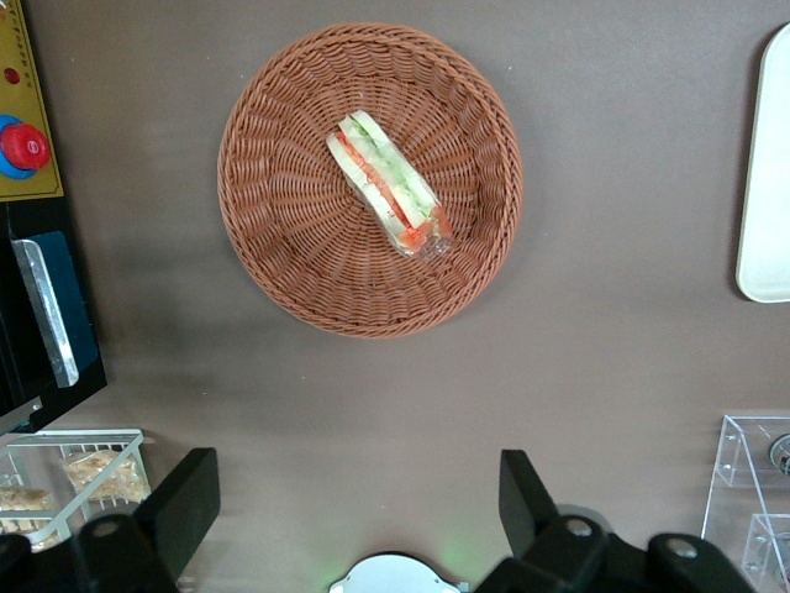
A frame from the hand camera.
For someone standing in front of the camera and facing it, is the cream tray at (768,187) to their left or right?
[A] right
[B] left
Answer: [B]
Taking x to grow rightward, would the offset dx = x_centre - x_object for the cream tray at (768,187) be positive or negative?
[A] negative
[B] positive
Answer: [A]
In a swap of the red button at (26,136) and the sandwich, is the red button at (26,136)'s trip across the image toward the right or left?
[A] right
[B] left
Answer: [A]
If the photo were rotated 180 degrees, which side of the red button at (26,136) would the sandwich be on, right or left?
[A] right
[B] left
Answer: [B]
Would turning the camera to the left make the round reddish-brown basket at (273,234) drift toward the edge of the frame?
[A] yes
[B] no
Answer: [B]
